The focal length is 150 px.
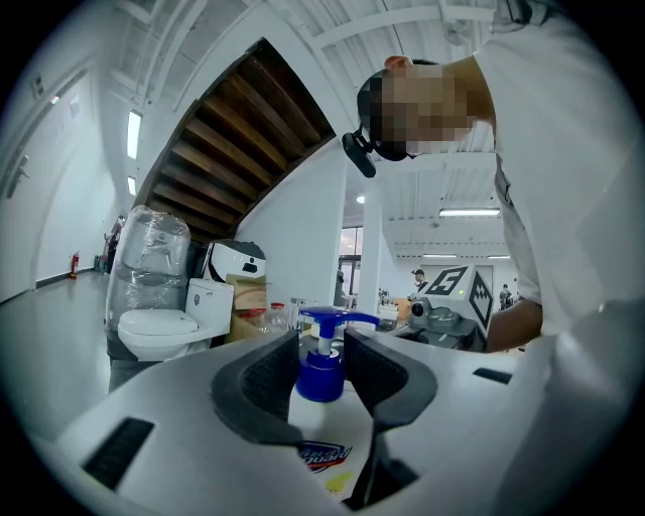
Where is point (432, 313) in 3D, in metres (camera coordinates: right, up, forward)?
(0.137, -0.071, 0.157)

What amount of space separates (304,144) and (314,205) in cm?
82.9

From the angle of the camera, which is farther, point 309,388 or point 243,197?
point 243,197

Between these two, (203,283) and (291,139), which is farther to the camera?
(291,139)

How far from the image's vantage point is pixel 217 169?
134.9 centimetres

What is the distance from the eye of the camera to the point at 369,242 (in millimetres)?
2031

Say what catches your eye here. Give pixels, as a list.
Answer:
- soap dispenser (325,457)

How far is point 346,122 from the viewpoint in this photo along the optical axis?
120.7 cm

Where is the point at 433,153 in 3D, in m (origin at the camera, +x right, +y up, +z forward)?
(1.468, 1.358, 1.497)

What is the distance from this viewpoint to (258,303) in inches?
44.32

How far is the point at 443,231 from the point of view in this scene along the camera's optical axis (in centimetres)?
310.4

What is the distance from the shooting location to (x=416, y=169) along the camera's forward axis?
1670mm

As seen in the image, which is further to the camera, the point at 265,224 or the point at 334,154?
the point at 265,224

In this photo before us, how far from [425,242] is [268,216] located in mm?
4257

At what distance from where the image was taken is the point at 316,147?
1563 millimetres

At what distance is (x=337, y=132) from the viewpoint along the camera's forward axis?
1342 millimetres

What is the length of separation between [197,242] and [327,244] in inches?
75.90

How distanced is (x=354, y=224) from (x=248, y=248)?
3.348 metres
